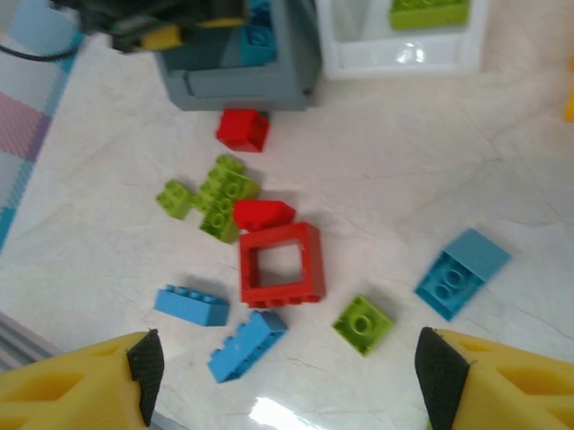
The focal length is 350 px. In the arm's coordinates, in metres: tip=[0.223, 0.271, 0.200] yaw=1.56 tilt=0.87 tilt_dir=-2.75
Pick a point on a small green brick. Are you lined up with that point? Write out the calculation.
Small green brick: at (361, 324)
Where the gripper would land, going straight down: (400, 338)
Offset right in the picture ≈ -0.022 m
Offset up in the picture ≈ 0.010 m
Picture right, in the arm's axes = (cos(yaw), sin(yaw)) = (cos(1.56), sin(1.56)) = (0.011, 1.000)
Picture up, in the arm's axes = (-sin(yaw), cos(yaw)) = (-1.000, 0.011)
Move = offset right × picture right + offset up × picture up = -0.022 × (0.011, 1.000) + 0.010 × (-1.000, 0.011) = (-0.010, -0.022) m
New position = tip + move = (0.223, 0.271) + (-0.010, -0.022) = (0.213, 0.249) m
Length of the move = √((-0.010)² + (-0.022)²) = 0.024 m
Lined up (within 0.02 m)? 0.024 ≥ 0.02, so no
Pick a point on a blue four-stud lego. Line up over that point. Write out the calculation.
Blue four-stud lego: at (471, 260)
Where the gripper would land, going straight down: (400, 338)
Offset right in the picture ≈ 0.054 m
Offset up in the picture ≈ 0.046 m
Picture right, in the arm's axes = (cos(yaw), sin(yaw)) = (cos(1.56), sin(1.56)) = (0.011, 1.000)
Picture up, in the arm's axes = (-sin(yaw), cos(yaw)) = (-1.000, 0.011)
Move = offset right × picture right + offset up × picture up = 0.054 × (0.011, 1.000) + 0.046 × (-1.000, 0.011) = (-0.045, 0.055) m
New position = tip + move = (0.223, 0.271) + (-0.045, 0.055) = (0.178, 0.326) m
Length of the move = √((-0.045)² + 0.055²) = 0.071 m
Lined up to begin with (within 0.02 m)? 0.071 ≥ 0.02, so no
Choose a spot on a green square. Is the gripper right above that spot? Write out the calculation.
Green square: at (176, 199)
Where the gripper would land, going straight down: (400, 338)
Offset right in the picture ≈ -0.207 m
Offset up in the picture ≈ 0.139 m
Picture right, in the arm's axes = (cos(yaw), sin(yaw)) = (cos(1.56), sin(1.56)) = (0.011, 1.000)
Picture up, in the arm's axes = (-sin(yaw), cos(yaw)) = (-1.000, 0.011)
Move = offset right × picture right + offset up × picture up = -0.207 × (0.011, 1.000) + 0.139 × (-1.000, 0.011) = (-0.141, -0.205) m
New position = tip + move = (0.223, 0.271) + (-0.141, -0.205) = (0.082, 0.066) m
Length of the move = √((-0.141)² + (-0.205)²) = 0.249 m
Lined up (within 0.02 m)? 0.249 ≥ 0.02, so no
